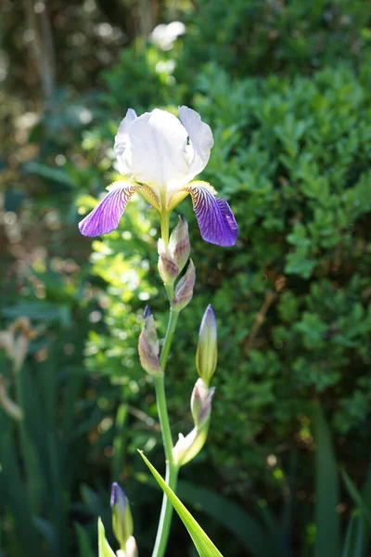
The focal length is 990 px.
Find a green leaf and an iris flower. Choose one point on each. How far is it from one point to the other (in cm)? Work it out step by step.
Green leaf: at (185, 517), depth ≈ 62.0 cm
Iris flower: at (164, 174), depth ≈ 62.6 cm
Gap in the image plane ≈ 21.7 cm
Depth gap = 62.6 − 62.0 = 0.6 cm
Distance = √(gap in the image plane² + depth gap²) = √(21.7² + 0.6²) = 21.7 cm
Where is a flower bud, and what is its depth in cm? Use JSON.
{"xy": [200, 425], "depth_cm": 67.1}
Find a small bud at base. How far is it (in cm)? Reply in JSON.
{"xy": [121, 516], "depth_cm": 68.1}
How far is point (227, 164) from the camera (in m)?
0.858
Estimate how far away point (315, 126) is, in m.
0.902
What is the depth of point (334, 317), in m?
0.892
